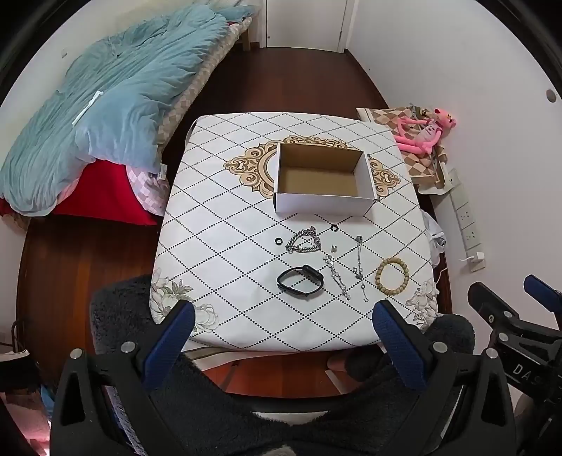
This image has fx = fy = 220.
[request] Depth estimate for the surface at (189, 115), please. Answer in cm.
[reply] Approximately 116.1 centimetres.
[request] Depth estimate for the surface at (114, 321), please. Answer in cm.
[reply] The depth is 25.5 centimetres.
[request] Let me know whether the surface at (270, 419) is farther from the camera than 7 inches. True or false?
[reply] True
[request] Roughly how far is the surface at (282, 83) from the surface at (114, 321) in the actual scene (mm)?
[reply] Around 1731 millimetres, point to point.
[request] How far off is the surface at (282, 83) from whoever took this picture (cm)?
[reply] Close to 133.7 centimetres.
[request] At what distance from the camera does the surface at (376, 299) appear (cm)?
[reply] The camera is 35.9 centimetres from the surface at (376, 299).
